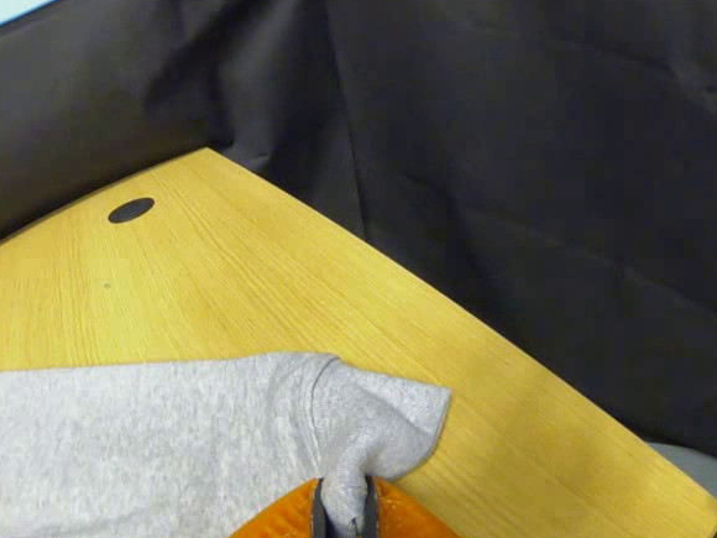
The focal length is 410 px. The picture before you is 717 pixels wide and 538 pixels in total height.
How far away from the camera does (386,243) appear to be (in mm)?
751

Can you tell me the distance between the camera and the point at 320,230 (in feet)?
0.987

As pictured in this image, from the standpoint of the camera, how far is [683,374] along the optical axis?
469 millimetres

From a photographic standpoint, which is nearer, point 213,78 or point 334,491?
point 334,491

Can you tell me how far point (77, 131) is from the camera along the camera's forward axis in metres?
0.383

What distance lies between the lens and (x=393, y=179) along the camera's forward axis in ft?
2.186

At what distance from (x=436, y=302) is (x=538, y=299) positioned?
44.5 centimetres

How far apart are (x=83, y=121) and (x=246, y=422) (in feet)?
1.573

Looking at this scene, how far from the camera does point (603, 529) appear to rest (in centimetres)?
10.5

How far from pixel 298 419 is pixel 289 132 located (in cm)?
57.9

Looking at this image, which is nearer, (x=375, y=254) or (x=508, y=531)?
(x=508, y=531)

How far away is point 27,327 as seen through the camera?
0.224 meters

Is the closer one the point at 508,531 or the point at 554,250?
the point at 508,531

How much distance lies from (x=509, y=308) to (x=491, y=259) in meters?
0.104

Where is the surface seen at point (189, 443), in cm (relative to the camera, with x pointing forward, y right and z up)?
(14.7, -7.5, -8.5)

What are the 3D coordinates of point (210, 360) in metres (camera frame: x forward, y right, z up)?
(0.188, -0.076, -0.052)

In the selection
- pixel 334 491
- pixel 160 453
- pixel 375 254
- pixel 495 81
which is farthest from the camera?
pixel 495 81

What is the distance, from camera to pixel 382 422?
0.476ft

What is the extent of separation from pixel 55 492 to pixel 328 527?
0.138 metres

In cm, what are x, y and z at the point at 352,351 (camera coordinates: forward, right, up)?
(19.8, -0.3, -4.8)

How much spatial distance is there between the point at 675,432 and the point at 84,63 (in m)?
1.163

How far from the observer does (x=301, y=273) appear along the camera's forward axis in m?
0.255

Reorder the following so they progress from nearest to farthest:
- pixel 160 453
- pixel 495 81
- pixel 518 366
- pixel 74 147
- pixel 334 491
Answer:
pixel 334 491
pixel 160 453
pixel 518 366
pixel 74 147
pixel 495 81
